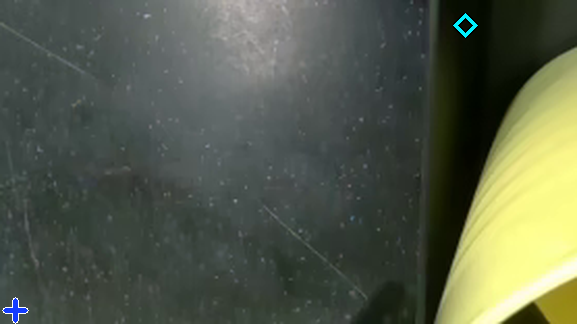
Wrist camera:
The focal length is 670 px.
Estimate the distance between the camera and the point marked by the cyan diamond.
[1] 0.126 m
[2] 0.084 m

1

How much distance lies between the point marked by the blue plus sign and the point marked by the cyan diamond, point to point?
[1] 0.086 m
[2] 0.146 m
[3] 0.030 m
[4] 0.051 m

2

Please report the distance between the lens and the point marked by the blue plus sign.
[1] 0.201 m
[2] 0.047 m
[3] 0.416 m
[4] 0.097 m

1

